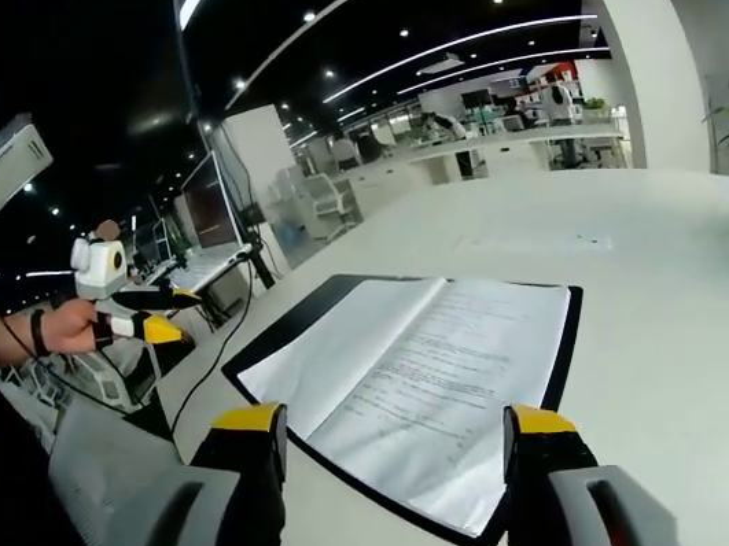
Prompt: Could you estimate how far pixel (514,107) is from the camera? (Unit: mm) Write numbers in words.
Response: three thousand eight hundred fifteen millimetres

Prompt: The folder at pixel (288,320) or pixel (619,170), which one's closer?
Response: the folder at pixel (288,320)

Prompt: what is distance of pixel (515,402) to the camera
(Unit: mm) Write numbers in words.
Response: two hundred one millimetres

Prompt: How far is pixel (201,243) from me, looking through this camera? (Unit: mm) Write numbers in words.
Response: eight hundred thirty-three millimetres

